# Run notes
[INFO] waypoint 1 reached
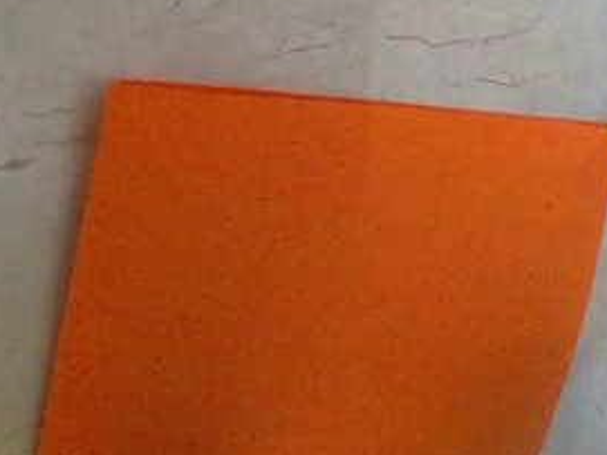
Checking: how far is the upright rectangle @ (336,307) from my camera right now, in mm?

I'd say 105mm.

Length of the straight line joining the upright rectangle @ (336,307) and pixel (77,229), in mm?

About 38mm.

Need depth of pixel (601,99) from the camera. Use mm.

Around 138mm.

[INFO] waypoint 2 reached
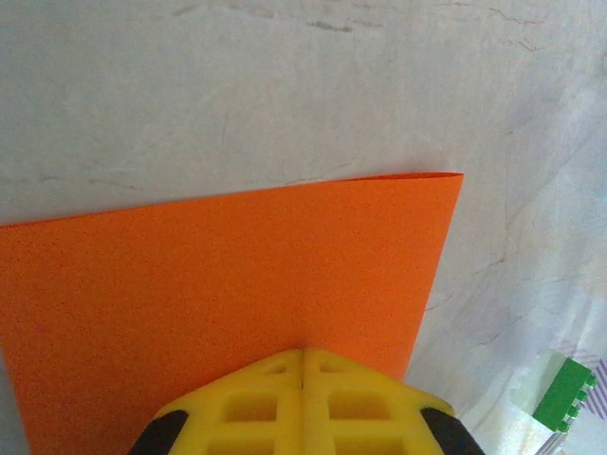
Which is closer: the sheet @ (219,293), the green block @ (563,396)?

The sheet, it seems.

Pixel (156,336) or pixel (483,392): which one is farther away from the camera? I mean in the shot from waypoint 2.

The farther one is pixel (483,392).

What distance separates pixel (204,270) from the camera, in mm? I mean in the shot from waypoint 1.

I'd say 88mm.

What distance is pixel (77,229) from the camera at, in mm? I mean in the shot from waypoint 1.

The camera is 77mm from pixel (77,229).

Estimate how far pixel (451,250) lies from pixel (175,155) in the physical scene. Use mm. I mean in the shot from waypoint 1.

50mm

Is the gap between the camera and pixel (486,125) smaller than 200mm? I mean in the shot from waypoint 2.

Yes

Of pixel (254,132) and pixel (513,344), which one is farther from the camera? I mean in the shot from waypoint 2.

It would be pixel (513,344).

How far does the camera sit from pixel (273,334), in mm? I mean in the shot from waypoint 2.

About 83mm from the camera.

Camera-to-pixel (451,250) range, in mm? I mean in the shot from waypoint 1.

Roughly 119mm from the viewpoint.

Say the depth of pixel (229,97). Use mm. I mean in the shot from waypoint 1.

Around 84mm.

